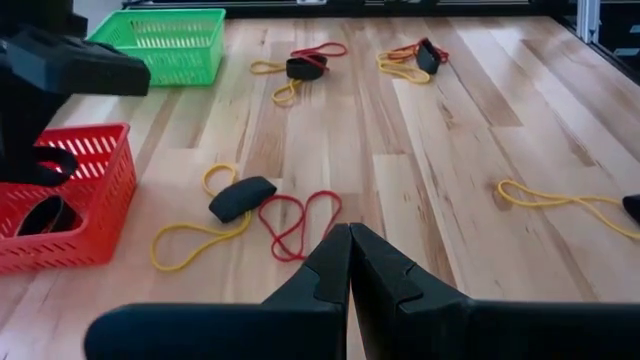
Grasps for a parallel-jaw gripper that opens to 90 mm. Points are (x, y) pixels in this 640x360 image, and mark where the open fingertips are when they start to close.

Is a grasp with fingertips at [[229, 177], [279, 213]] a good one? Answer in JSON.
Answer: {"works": true}

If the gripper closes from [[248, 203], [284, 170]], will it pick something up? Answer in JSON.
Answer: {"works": false, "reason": "finger_hits_object"}

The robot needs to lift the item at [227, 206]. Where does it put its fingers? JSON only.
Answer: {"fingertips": [[202, 223], [275, 176]]}

